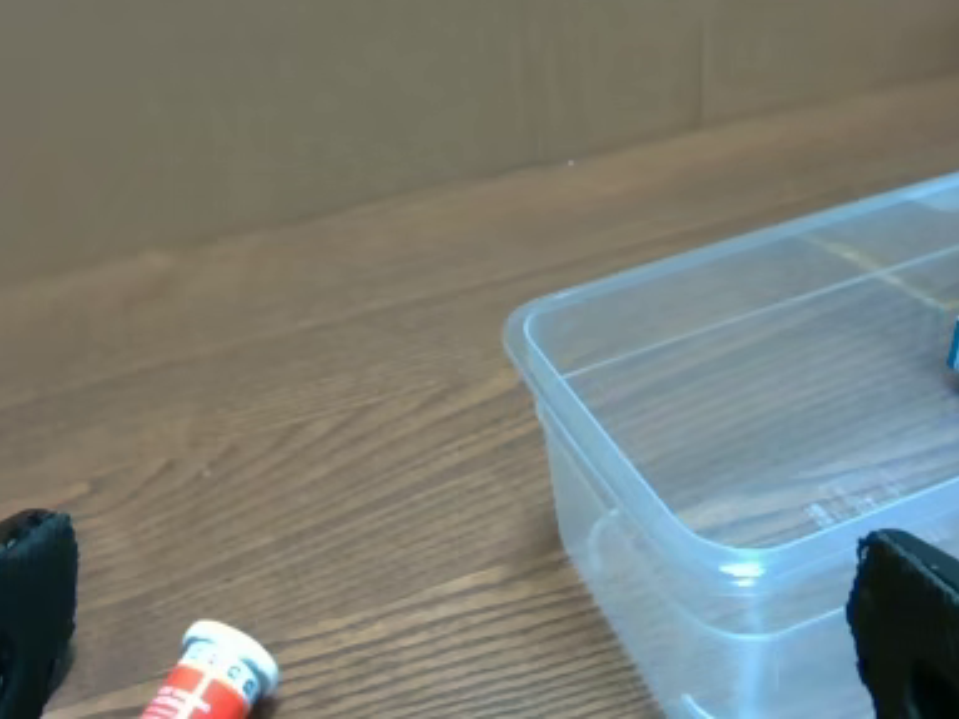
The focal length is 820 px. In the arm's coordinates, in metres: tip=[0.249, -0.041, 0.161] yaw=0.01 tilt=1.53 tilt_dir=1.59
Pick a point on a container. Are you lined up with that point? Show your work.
Container: pixel (767, 427)
Going straight down, the gripper lands: below the image
Offset right in the image ≈ 0.115 m
Offset up in the image ≈ 0.213 m
Image right, in the arm's axes = (cos(yaw), sin(yaw)) = (cos(0.01), sin(0.01)) = (1.000, 0.010)
Image up, in the arm's axes = (-sin(yaw), cos(yaw)) = (-0.010, 1.000)
Move = offset right × image right + offset up × image up = 0.115 × (1.000, 0.010) + 0.213 × (-0.010, 1.000) = (0.113, 0.214) m
Target = tip + move = (0.249, -0.041) + (0.113, 0.214) = (0.362, 0.173) m
Distance to move = √(0.113² + 0.214²) = 0.242 m
Lined up (within 0.02 m)? 0.242 ≥ 0.02, so no
